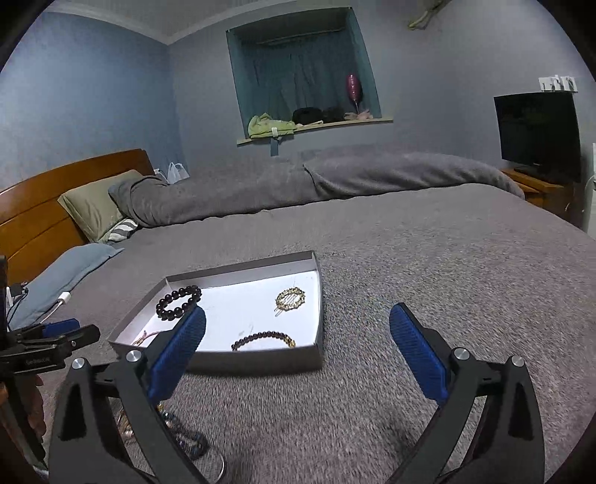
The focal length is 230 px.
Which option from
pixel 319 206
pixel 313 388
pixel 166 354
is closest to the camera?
pixel 166 354

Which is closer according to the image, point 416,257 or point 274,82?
point 416,257

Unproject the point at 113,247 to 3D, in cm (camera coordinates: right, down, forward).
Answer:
(-85.2, 1.4, 83.2)

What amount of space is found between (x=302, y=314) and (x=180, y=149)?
2566 mm

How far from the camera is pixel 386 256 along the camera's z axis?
0.352 meters

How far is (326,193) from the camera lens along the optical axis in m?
0.743

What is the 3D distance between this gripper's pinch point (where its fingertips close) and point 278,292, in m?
0.200

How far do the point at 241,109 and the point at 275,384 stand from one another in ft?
8.212

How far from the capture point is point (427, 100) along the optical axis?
1.769 meters

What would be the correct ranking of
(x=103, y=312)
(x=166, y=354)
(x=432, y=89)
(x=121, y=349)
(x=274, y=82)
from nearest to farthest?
1. (x=166, y=354)
2. (x=121, y=349)
3. (x=103, y=312)
4. (x=432, y=89)
5. (x=274, y=82)

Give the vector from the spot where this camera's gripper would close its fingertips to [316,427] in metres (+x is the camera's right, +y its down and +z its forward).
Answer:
(0.015, 0.101, 0.002)

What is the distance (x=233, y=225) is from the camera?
2.323 ft

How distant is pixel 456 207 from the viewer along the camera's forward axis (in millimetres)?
469

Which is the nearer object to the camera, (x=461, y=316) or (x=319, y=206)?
(x=461, y=316)

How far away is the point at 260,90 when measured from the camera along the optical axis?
2367 millimetres

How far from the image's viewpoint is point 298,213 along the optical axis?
2.214ft

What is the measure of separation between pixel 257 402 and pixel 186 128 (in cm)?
274.2

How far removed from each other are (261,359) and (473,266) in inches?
11.98

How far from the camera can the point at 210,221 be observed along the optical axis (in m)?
0.815

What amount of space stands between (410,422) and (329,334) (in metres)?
0.130

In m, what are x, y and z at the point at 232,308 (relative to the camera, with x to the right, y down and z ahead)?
(-0.091, 0.092, 0.316)

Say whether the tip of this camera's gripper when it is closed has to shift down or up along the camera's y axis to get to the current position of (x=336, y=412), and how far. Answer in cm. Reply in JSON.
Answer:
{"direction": "down", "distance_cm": 9.4}

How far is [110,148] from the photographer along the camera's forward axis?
1.220 m

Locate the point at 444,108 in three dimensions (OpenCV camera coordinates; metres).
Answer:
(1.611, -1.473, 1.758)

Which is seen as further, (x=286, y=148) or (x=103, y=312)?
(x=286, y=148)

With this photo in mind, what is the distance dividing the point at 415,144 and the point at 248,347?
2.495 m

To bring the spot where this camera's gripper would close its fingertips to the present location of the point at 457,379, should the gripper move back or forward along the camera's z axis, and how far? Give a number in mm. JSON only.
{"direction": "back", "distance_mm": 79}
